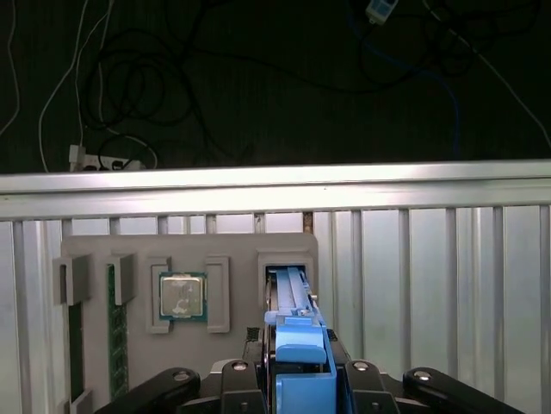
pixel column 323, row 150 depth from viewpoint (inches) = 43.6
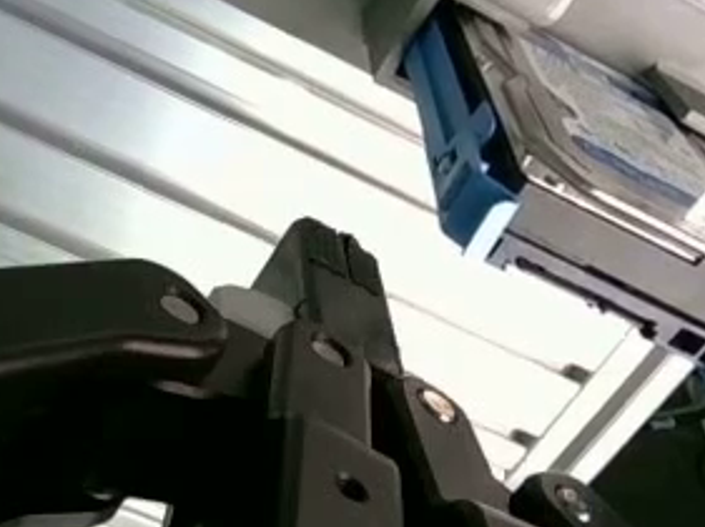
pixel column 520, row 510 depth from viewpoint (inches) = 4.8
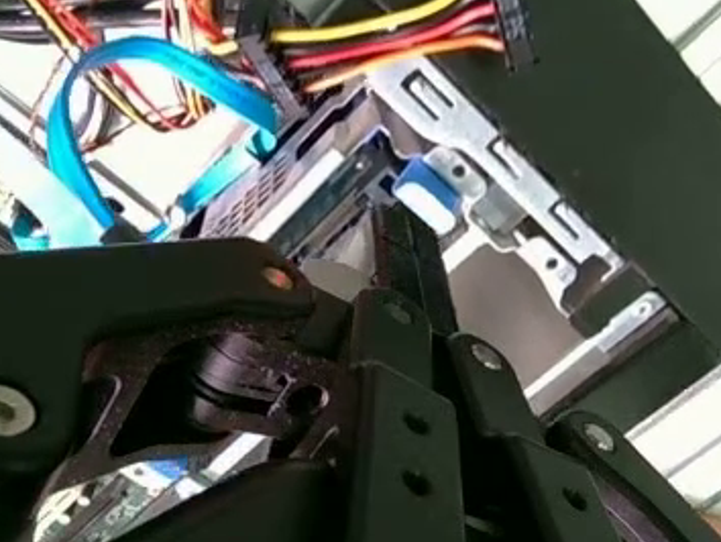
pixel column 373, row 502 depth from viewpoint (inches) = 3.0
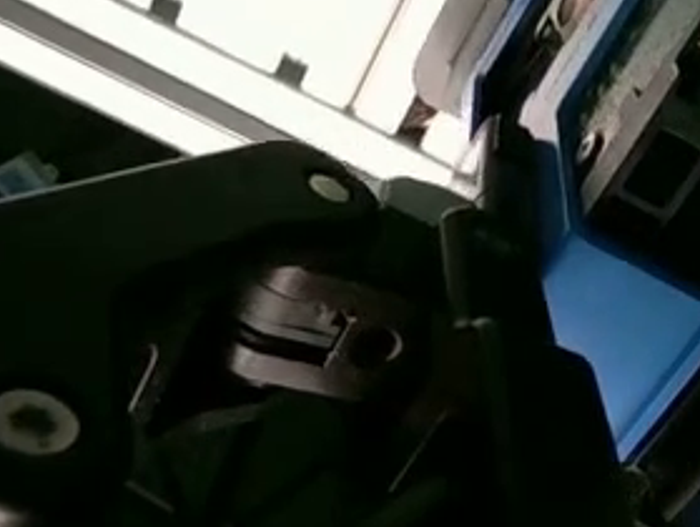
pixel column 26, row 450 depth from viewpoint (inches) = 2.7
